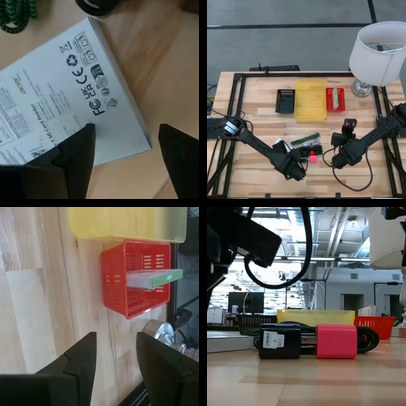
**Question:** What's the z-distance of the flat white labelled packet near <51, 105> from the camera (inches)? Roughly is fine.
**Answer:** 4 inches.

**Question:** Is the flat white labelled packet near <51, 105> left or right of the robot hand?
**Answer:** Left.

